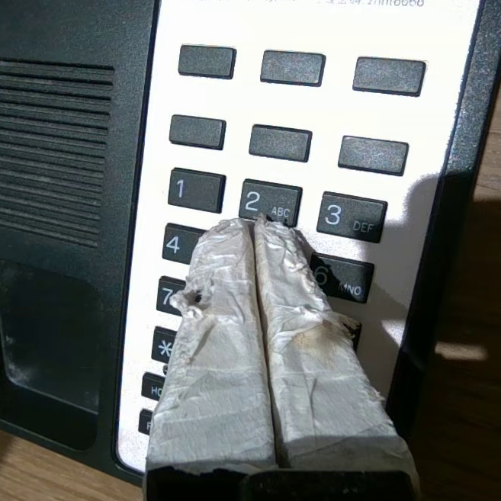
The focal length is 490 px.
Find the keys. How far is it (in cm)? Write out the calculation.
Position in the image: (274, 207)
Opposite edges: (241, 196), (298, 207)
Size in the image = √((298 - 241)² + (207 - 196)²) = 58 px
True size ≈ 1.5 cm
Depth = focal length × true size / size in the image = 490 × 1.5 / 58 = 12.7 cm
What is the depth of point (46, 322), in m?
0.165
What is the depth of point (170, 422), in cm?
7.1
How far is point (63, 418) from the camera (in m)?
0.167
